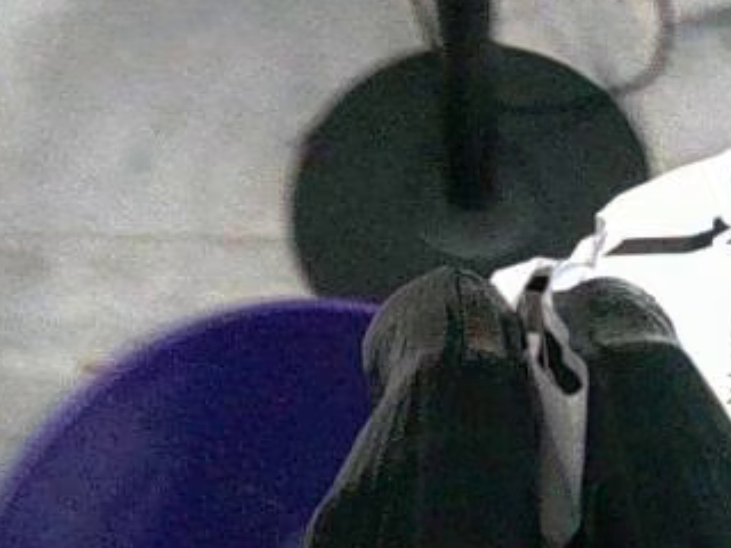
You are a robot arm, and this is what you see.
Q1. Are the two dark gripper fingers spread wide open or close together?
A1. Close together, nearly closed

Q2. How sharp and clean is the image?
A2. The image is blurry and grainy, with little fine detail.

Q3. How far does the spot at column 684, row 266 lie from the point of view of this shot? Reply in plain English.
A3. Close to 11.1 cm.

Q4. Estimate the distance between the camera and the point at column 659, row 444. Reply in plain English.
A4. 6.3 cm, roughly.

Q5. Given the point at column 291, row 147 and the point at column 590, row 341, return the one farther from the camera. Reply in plain English.
A5. The point at column 291, row 147, by depth.

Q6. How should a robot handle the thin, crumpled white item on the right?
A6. Pinch it gently by an edge

